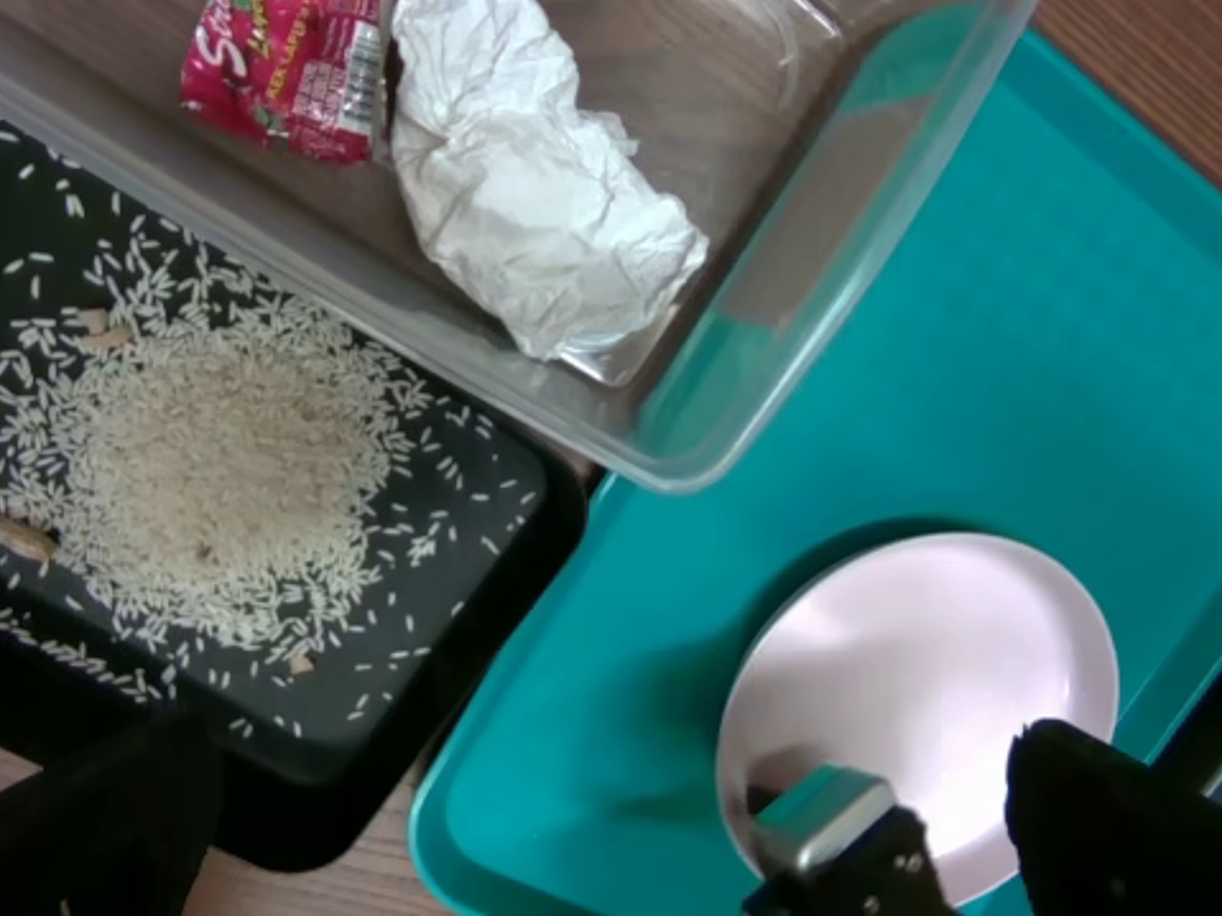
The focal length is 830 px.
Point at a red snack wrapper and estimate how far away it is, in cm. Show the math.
Pixel: (284, 65)
Opposite edges: (182, 80), (381, 80)
Size in the image = 381 - 182 = 199 px
Actual size: about 5.9 cm
Distance from the camera = focal length * actual size / size in the image = 830 * 5.9 / 199 = 24.6 cm
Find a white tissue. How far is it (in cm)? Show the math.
Pixel: (549, 230)
Opposite edges: (420, 236), (590, 114)
Size in the image = sqrt((590 - 420)^2 + (236 - 114)^2) = 209 px
Actual size: about 6.5 cm
Distance from the camera = focal length * actual size / size in the image = 830 * 6.5 / 209 = 25.8 cm
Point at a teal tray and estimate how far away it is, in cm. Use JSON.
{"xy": [1100, 389], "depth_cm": 35.6}
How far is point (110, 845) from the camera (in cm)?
7.6
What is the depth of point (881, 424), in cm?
34.2
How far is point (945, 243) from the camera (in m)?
0.329
